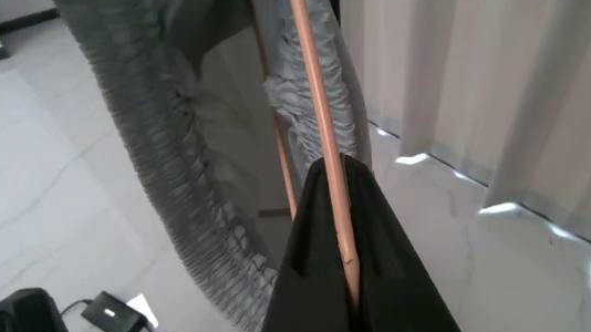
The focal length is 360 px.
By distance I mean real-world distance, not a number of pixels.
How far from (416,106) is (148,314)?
1257 millimetres

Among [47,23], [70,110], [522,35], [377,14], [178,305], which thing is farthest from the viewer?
[47,23]

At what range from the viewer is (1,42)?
133.35 inches

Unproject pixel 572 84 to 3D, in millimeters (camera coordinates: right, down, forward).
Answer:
(783, -230, 982)

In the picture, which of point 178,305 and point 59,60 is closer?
point 178,305

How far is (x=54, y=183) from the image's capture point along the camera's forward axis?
70.81 inches

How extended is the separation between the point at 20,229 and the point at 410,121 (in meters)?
1.759

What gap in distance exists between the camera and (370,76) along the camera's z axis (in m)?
1.662

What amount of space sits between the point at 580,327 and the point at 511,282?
206 mm

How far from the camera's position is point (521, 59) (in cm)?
105.3

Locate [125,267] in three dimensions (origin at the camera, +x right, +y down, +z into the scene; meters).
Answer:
(-0.648, 0.387, 1.370)

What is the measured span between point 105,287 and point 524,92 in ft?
5.078

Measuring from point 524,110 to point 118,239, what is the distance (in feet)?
5.087

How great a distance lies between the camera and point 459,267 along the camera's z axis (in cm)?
120.7

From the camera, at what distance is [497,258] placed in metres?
1.206

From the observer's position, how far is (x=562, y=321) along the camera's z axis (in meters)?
1.030

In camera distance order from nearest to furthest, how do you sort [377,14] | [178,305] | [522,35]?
[522,35], [178,305], [377,14]

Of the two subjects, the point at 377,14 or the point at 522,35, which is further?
the point at 377,14

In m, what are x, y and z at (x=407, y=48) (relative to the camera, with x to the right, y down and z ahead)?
(0.408, -0.427, 1.294)

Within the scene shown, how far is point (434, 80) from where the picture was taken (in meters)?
1.360

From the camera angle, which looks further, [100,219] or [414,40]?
[100,219]

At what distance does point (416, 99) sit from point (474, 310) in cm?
79.5

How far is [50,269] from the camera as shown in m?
1.403
